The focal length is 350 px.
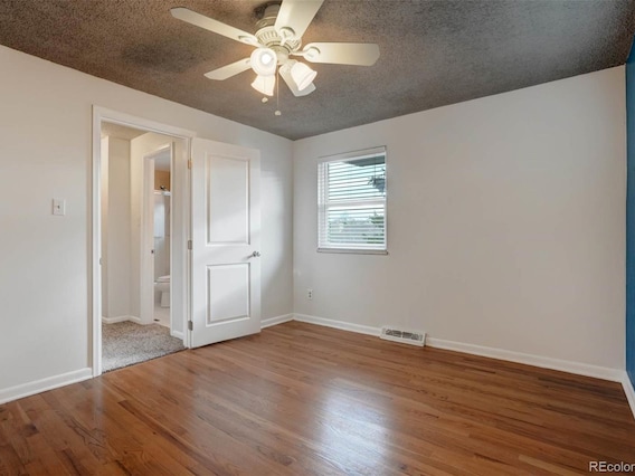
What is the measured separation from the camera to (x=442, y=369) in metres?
2.94

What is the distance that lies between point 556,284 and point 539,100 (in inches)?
61.3

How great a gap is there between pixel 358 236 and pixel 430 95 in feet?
5.48

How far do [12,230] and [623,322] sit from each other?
4.47 metres

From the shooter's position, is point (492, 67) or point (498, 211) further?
point (498, 211)

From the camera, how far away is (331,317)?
4.33 metres

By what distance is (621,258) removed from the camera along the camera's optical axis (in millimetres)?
2715

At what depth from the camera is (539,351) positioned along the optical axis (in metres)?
3.03

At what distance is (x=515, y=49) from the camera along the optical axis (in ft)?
8.03

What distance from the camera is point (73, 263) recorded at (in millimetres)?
2606

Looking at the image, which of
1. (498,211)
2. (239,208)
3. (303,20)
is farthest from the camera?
(239,208)

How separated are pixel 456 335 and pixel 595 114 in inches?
85.7

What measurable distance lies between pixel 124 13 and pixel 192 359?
266 cm

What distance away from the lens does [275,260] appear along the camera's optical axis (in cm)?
445

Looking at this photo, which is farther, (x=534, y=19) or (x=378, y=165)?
(x=378, y=165)

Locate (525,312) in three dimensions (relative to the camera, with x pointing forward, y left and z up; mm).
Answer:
(3089, -1801, -644)

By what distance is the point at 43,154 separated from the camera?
2447 millimetres

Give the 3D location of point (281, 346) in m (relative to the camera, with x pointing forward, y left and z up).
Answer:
(3.52, 0.37, -1.10)

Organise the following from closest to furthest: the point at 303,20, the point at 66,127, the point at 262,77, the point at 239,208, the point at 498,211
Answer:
the point at 303,20
the point at 262,77
the point at 66,127
the point at 498,211
the point at 239,208

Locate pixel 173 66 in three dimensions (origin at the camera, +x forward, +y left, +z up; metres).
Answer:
(2.59, 1.09, 1.30)

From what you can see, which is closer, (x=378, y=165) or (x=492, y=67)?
(x=492, y=67)

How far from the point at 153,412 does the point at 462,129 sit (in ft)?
11.4

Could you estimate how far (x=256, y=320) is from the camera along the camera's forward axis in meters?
3.98
